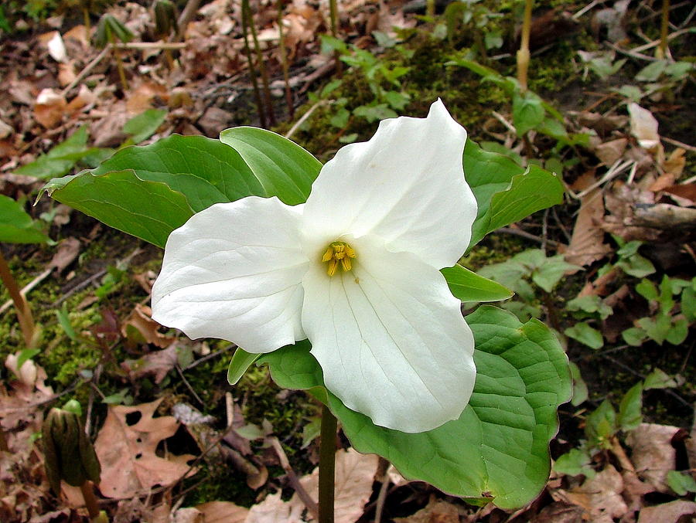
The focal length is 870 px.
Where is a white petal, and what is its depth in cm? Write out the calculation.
Position in the image: (390, 339)
Edge pixels: (319, 265), (449, 419)
Span in pixels = √((449 − 319)² + (419 − 265)²) = 202 px
Real span ≈ 5.6 cm
Depth = focal length × real span ÷ span in pixels = 870 × 5.6 ÷ 202 = 24.1 cm
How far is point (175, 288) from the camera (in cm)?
22.8
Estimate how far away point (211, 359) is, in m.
0.409
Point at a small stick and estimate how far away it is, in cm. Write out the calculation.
Position in the image: (294, 478)
Edge pixels: (271, 437), (317, 518)
Span in pixels = √((317 − 271)² + (518 − 437)²) = 93 px
Real span ≈ 3.6 cm
Depth = focal length × real span ÷ span in pixels = 870 × 3.6 ÷ 93 = 33.7 cm
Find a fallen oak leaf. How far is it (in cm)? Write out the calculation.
Position in the image: (136, 451)
Edge pixels: (132, 496), (140, 405)
Span in pixels = √((140 − 132)² + (496 − 405)²) = 91 px
Real span ≈ 3.9 cm
Depth = focal length × real span ÷ span in pixels = 870 × 3.9 ÷ 91 = 37.3 cm
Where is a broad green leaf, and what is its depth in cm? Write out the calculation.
Position in the image: (486, 421)
Edge pixels: (273, 377), (556, 416)
Span in pixels = √((556 − 273)² + (416 − 377)²) = 286 px
Real span ≈ 8.2 cm
Depth = focal length × real span ÷ span in pixels = 870 × 8.2 ÷ 286 = 24.9 cm
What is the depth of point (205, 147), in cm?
26.7
